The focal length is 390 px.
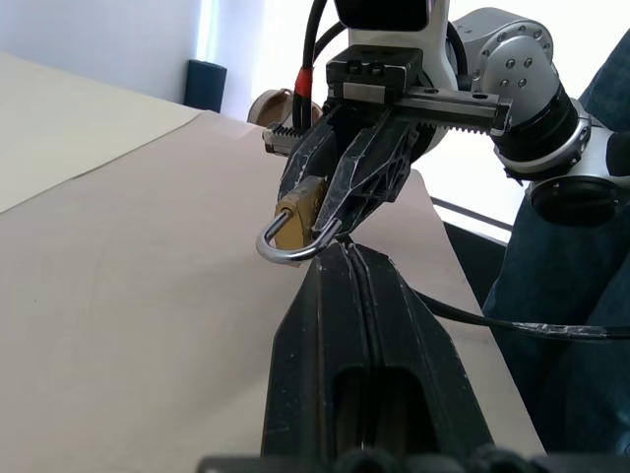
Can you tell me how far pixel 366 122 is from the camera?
0.174m

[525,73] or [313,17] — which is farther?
[525,73]

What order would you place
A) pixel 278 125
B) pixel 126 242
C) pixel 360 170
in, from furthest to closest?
pixel 126 242
pixel 278 125
pixel 360 170

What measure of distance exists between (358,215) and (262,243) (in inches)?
1.62

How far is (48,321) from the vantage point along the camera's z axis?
206mm

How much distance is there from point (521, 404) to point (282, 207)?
0.722 feet

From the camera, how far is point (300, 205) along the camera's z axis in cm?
11.9

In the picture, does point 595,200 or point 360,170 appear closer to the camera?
point 360,170

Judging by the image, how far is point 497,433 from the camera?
219 mm

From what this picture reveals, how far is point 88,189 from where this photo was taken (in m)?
0.345

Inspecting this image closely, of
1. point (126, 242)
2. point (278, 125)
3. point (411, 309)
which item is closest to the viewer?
point (411, 309)

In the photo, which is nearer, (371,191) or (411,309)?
(411,309)

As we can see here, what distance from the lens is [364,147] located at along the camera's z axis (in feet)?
0.473

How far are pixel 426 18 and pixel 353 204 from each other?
0.092 metres

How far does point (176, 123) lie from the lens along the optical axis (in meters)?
0.572

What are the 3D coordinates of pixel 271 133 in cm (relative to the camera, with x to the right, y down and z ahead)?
(-2.3, -5.6, 20.9)

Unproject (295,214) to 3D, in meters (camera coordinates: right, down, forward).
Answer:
(-0.006, -0.007, 0.117)

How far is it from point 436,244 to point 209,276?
0.274 m

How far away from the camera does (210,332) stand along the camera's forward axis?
230mm

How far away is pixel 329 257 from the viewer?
8.3cm

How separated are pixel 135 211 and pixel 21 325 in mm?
149

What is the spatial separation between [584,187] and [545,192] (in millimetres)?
27

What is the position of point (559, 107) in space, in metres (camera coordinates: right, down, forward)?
(0.171, -0.090, 0.268)
